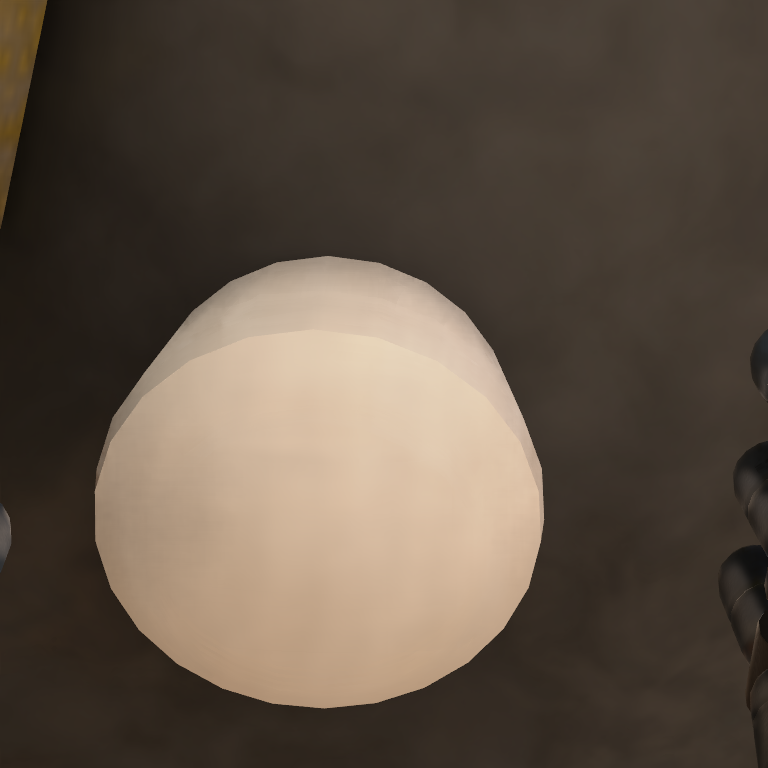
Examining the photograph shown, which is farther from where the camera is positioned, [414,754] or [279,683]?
[414,754]

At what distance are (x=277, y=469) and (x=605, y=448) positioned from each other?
11.5 cm

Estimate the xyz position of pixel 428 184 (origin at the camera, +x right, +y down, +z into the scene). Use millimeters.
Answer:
(12, -52, 189)

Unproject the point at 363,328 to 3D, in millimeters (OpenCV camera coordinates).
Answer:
(-4, -11, 146)

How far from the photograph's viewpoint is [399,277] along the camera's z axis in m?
0.187

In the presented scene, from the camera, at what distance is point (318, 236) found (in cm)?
19.4

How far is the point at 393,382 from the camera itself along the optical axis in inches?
5.66

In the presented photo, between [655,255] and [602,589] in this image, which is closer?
[655,255]

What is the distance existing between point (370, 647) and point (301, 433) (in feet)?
0.181

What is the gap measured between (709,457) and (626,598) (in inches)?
2.20

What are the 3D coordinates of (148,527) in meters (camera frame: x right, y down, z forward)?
(-0.049, 0.030, 0.151)

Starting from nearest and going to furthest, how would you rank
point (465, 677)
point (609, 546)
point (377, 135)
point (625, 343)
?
point (377, 135) < point (625, 343) < point (609, 546) < point (465, 677)

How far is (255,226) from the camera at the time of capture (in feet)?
0.633

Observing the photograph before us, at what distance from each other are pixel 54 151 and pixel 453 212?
0.338 feet

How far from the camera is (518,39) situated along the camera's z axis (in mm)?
177

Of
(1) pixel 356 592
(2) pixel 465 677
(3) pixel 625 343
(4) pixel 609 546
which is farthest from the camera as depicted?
(2) pixel 465 677

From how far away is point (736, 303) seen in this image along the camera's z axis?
7.99 inches

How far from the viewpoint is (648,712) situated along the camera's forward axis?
261 millimetres

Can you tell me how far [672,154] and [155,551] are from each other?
15.8 centimetres

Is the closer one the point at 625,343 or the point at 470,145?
the point at 470,145

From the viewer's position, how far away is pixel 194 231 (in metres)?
0.193

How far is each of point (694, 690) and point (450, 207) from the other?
0.628 ft

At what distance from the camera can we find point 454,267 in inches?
7.79
